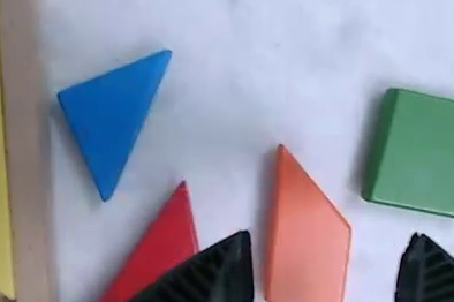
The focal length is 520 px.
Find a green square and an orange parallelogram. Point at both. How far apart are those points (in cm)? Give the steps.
Green square: pixel (432, 150), depth ≈ 15.4 cm
Orange parallelogram: pixel (308, 254), depth ≈ 16.2 cm
Gap in the image plane ≈ 4.9 cm
Depth gap = 16.2 - 15.4 = 0.8 cm
Straight-line distance = √(gap in the image plane² + depth gap²) = √(4.9² + 0.8²) = 5.0 cm
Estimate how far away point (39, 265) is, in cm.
15.3
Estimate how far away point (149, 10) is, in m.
0.15
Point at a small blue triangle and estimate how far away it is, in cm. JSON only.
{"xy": [114, 114], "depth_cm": 14.5}
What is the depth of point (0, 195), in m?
0.15
